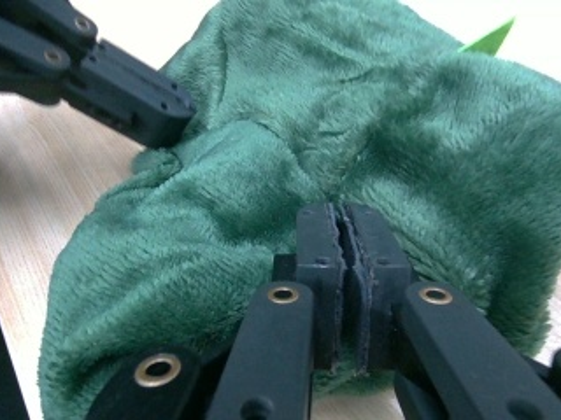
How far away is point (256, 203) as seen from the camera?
0.325 feet

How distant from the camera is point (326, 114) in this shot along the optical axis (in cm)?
10.4

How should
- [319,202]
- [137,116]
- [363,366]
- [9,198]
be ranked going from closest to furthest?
[363,366]
[319,202]
[137,116]
[9,198]

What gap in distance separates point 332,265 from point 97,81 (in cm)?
10.8

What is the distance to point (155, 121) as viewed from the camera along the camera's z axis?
0.140 m

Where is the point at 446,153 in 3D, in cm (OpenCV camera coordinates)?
(4.3, -1.5, 9.7)

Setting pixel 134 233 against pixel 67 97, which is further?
pixel 67 97

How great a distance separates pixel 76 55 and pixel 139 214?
0.254 feet

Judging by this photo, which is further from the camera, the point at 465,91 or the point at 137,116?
the point at 137,116

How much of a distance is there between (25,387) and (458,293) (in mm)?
162

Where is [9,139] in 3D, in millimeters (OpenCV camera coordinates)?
(-162, -43, 237)

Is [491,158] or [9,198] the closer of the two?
[491,158]

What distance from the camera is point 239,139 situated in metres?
0.111

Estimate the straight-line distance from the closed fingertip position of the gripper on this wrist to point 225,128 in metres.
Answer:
0.048

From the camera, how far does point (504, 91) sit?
0.084 metres

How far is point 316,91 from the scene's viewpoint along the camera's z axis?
0.365 feet

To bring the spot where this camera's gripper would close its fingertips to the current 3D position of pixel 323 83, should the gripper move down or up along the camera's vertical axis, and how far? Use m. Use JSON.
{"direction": "up", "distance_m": 0.044}

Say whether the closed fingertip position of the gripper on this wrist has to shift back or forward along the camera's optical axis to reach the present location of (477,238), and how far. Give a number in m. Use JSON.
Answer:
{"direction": "back", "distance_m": 0.029}

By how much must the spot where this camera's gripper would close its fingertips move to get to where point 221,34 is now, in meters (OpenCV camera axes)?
(-0.038, -0.073, 0.034)

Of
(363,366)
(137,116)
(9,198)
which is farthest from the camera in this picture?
(9,198)

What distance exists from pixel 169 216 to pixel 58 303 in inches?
1.27

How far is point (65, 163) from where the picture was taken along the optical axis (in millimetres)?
211

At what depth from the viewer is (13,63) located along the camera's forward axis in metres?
0.122

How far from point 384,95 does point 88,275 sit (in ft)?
0.280

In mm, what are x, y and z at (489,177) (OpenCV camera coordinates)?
(55, -8, 96)

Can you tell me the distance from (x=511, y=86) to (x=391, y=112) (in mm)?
27

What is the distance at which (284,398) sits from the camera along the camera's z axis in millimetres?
47
